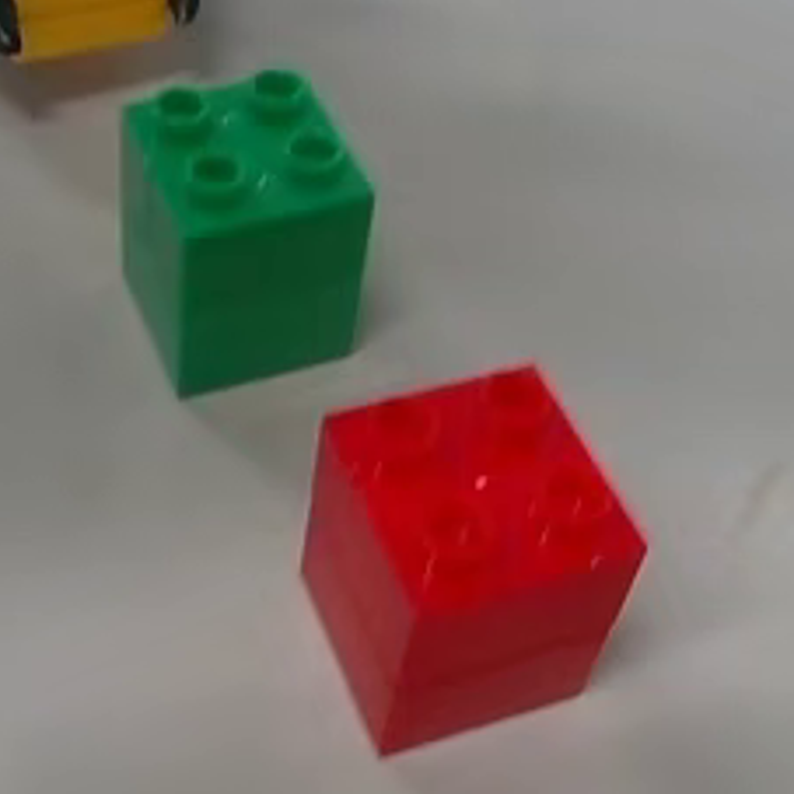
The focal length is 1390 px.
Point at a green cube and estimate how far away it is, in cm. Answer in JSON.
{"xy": [243, 187], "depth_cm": 19.4}
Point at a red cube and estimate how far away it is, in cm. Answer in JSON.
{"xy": [470, 554], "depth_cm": 15.7}
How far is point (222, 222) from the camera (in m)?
0.193
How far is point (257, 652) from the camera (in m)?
0.184
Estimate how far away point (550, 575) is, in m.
0.156
